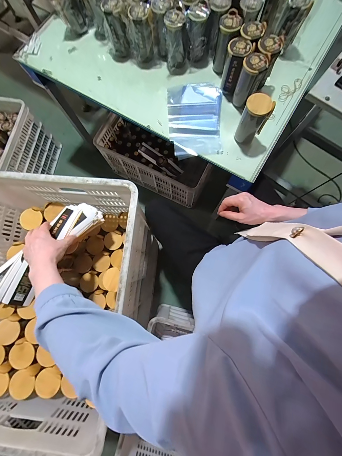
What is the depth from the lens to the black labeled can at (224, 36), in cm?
68.0
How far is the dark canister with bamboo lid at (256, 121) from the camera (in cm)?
60.3
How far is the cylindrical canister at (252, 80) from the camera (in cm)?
65.2
